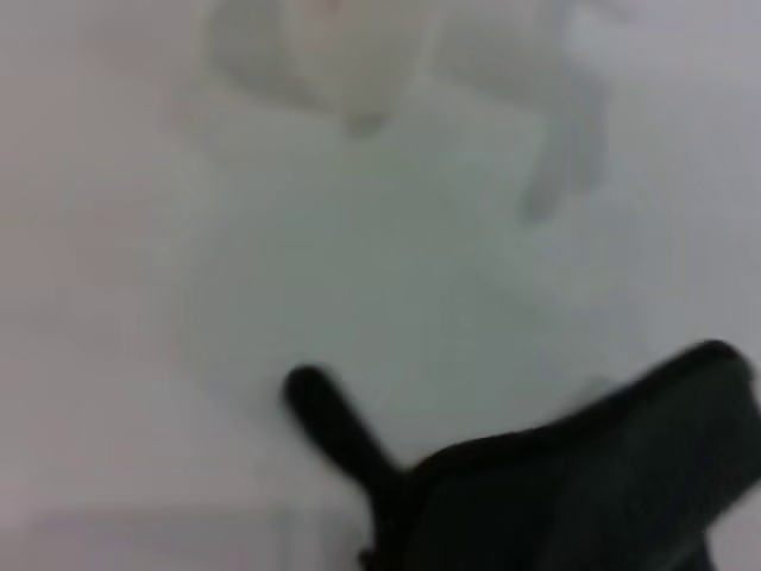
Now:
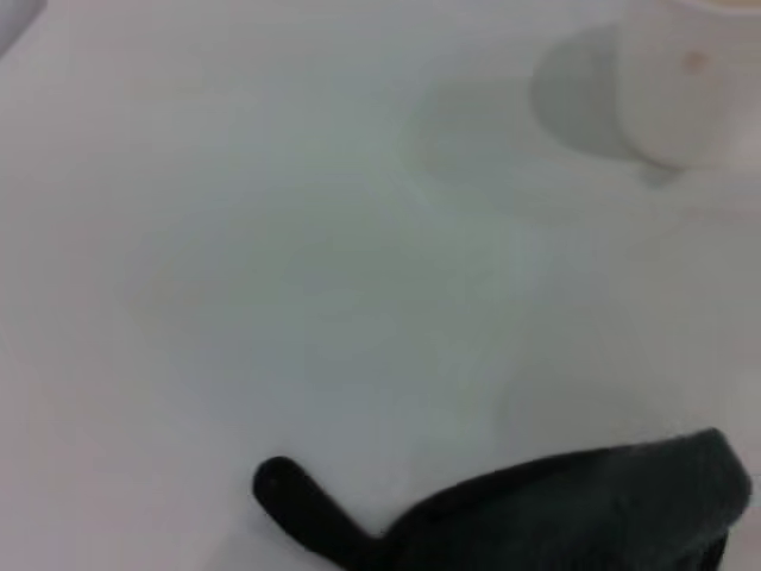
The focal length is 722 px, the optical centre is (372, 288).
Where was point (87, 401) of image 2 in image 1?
out of view
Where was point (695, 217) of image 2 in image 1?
[370, 159]
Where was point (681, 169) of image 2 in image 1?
[361, 113]
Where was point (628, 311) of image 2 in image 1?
[304, 250]
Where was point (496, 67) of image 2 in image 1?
[181, 0]
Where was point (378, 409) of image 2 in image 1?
[29, 366]
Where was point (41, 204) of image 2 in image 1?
out of view
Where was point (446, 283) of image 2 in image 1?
[116, 226]
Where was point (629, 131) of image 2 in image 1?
[313, 74]
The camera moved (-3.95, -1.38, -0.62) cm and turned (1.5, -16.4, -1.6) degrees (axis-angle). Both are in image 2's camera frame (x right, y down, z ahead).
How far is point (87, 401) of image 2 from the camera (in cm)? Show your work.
Same point in image 1: out of view, so can't triangulate
Estimated depth ≈ 26.1 cm
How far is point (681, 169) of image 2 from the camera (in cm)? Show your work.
Same point in image 1: (361, 113)
Lens distortion: small
Corrected for the turn = (361, 113) rotated by (-1.5, 16.4, 1.6) degrees = (577, 129)
Parallax in x = 577 - 681 = -104 px
Pixels from centre = 577 - 372 = 205 px
Depth = (focal length * move right - pixels from centre * move ahead) / parallax = (722 * (-3.95) - 205 * (-0.62)) / (-104) = (-2851.9 - (-127.1)) / (-104) = -2724.8 / (-104) = 26.2 cm
